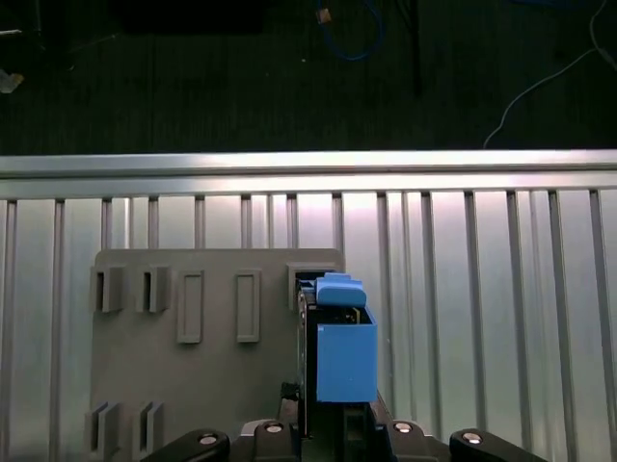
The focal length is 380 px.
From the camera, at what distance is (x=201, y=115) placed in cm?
112.6

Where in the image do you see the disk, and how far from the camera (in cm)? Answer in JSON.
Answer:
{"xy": [345, 361], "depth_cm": 11.8}

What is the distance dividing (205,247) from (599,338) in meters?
0.357

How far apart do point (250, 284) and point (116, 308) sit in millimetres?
106

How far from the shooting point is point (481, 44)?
1.196 m

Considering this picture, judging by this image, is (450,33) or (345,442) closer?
(345,442)

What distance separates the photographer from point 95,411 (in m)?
0.287

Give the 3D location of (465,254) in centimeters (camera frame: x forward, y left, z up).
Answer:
(33.7, -13.8, -1.7)

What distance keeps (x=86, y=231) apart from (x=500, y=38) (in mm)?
1345

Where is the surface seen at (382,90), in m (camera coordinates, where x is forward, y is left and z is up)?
(1.163, -0.224, 0.444)

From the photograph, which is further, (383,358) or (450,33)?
(450,33)

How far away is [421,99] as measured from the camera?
3.838ft

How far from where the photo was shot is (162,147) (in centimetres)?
111.5

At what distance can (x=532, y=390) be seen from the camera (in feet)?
1.088

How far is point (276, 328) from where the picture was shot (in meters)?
0.313

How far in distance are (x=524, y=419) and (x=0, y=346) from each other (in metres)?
0.449

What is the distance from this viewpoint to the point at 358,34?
3.835 feet

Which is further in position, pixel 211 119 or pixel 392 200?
pixel 211 119
